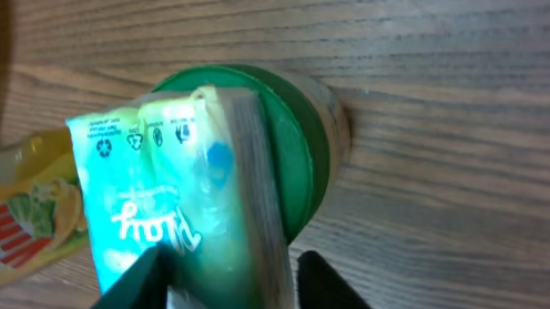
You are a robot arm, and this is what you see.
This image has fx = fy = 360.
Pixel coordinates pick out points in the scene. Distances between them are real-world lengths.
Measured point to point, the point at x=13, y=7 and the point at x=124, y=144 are 23.3 centimeters apart.
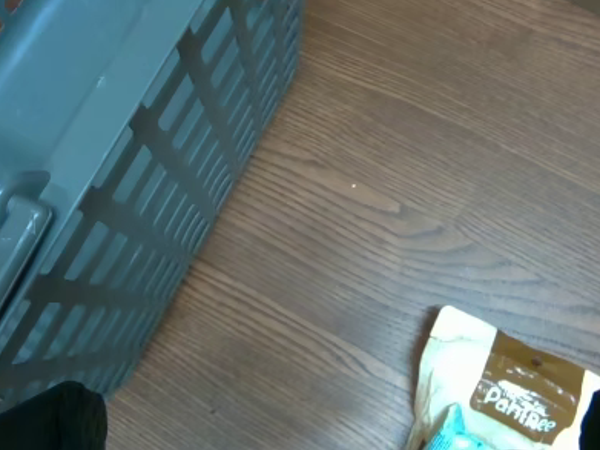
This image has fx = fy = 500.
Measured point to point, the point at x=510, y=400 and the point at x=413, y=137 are 22.6 centimeters apart.
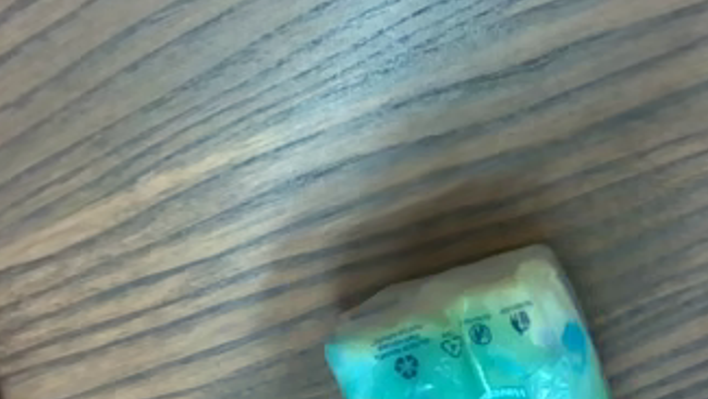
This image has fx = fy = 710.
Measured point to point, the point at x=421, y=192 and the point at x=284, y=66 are 4.3 centimeters apart.
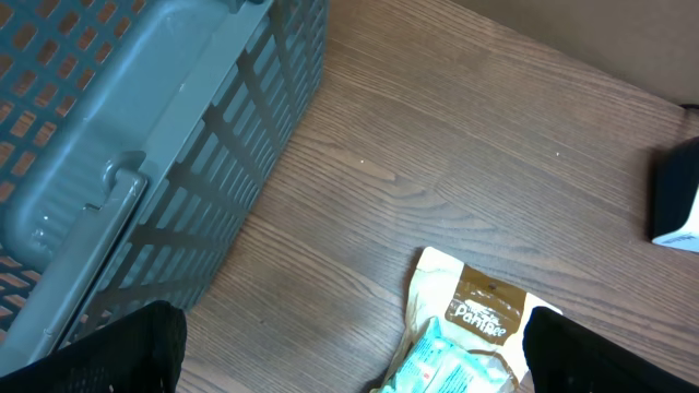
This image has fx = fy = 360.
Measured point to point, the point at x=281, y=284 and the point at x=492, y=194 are 26.6 centimeters apart.
